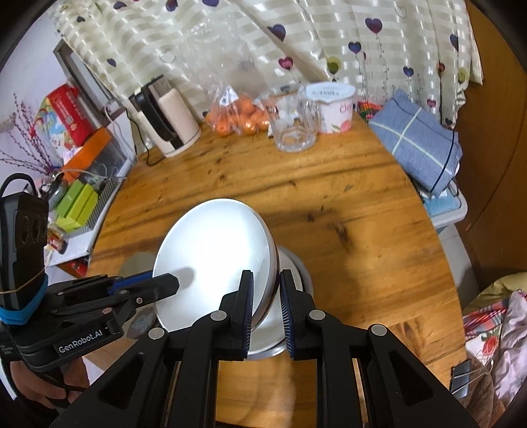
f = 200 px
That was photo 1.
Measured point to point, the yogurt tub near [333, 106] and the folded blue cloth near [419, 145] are fifteen inches apart.
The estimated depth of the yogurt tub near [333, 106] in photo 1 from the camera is twelve inches.
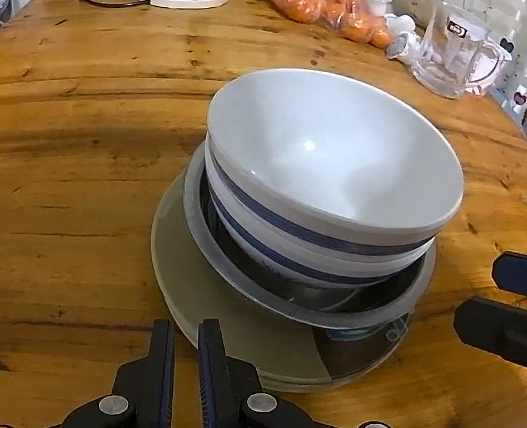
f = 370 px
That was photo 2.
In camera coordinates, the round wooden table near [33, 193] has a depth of nine inches.
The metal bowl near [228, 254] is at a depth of six inches.
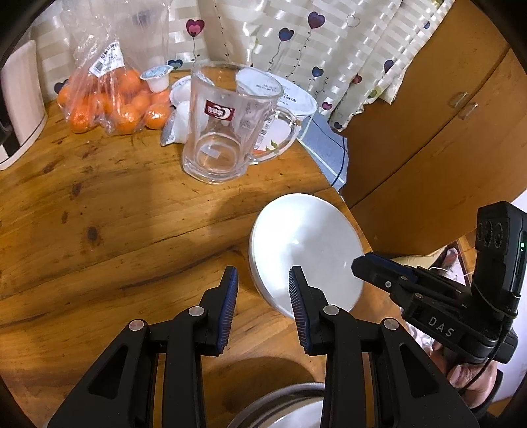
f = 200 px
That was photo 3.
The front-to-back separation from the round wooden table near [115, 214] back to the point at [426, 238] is twenty inches.
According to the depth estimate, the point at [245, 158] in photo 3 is eight inches from the camera.
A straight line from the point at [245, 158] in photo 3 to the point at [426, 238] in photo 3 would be thirty-five inches long.
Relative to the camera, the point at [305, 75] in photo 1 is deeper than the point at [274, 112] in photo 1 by nine inches.
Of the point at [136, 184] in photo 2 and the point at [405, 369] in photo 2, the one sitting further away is the point at [136, 184] in photo 2.
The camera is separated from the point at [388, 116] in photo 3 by twenty-five inches.
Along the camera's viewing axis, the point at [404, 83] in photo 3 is twenty inches out.
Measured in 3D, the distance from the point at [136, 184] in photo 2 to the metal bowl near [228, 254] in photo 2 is five inches.
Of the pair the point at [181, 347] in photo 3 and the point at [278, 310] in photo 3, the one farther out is the point at [278, 310] in photo 3.
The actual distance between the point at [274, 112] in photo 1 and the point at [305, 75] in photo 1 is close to sixteen inches.
